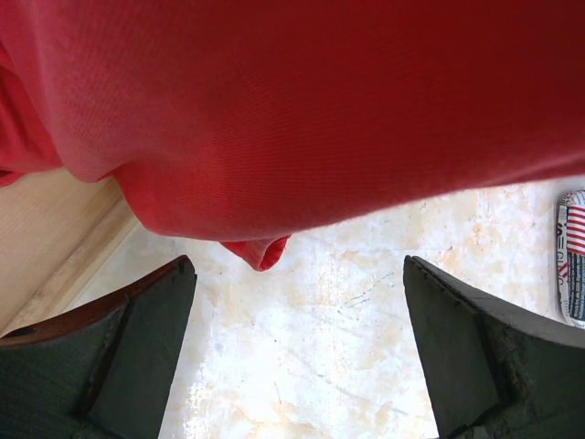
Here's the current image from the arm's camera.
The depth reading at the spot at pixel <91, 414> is 8 cm.
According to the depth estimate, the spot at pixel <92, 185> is 27 cm from the camera.
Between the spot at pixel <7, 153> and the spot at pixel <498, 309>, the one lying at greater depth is the spot at pixel <7, 153>.
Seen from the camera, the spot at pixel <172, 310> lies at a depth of 12 cm.
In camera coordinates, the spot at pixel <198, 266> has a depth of 30 cm.
